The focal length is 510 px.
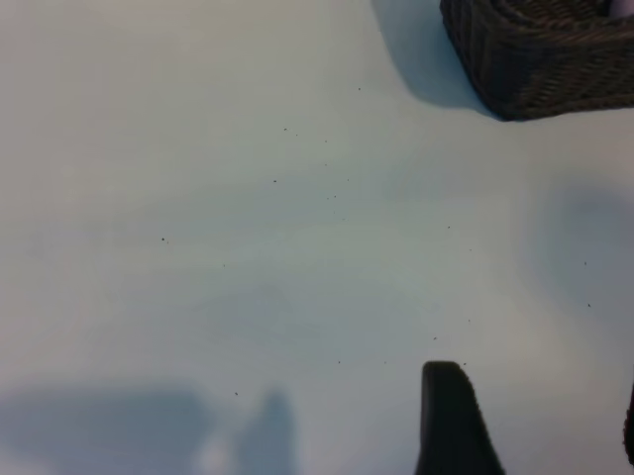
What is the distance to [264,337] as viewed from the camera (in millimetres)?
336

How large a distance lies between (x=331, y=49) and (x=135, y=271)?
24.8 cm

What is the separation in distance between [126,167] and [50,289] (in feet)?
0.340

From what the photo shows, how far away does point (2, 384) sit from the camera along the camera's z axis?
1.061 feet

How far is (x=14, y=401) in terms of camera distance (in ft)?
1.047

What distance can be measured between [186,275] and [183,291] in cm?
1.1

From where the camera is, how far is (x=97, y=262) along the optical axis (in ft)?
1.178

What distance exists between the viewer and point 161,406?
0.318 metres

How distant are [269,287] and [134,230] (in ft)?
0.357

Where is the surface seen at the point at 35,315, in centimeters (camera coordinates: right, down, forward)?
(-19.2, 6.1, 34.3)

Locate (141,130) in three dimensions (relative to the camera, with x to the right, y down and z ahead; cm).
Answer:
(-14.5, -7.5, 40.9)

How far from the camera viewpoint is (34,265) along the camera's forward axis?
35.8cm

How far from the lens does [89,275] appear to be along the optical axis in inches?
13.98

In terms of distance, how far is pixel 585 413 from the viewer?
0.319 metres

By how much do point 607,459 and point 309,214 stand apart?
24.2cm

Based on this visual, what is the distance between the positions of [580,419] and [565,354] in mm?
39

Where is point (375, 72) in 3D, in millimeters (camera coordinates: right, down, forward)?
(45, -129, 437)

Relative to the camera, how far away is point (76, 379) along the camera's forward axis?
1.066 ft
